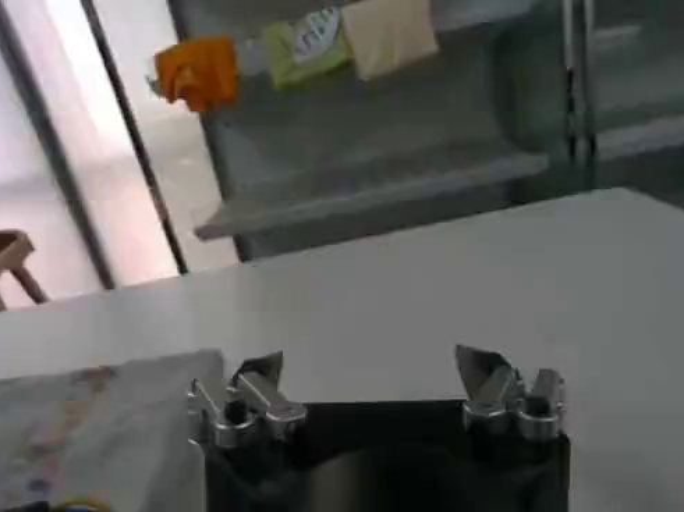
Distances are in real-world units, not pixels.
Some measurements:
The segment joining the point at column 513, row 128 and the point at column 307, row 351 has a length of 121cm.
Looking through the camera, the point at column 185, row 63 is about 102cm away.
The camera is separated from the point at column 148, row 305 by 68cm.
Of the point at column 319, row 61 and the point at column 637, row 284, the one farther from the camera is the point at column 319, row 61.
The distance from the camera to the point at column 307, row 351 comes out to 42cm.
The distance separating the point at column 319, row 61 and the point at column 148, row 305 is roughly 67cm.
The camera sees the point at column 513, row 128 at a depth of 138cm.
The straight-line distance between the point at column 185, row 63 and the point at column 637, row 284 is 99cm.
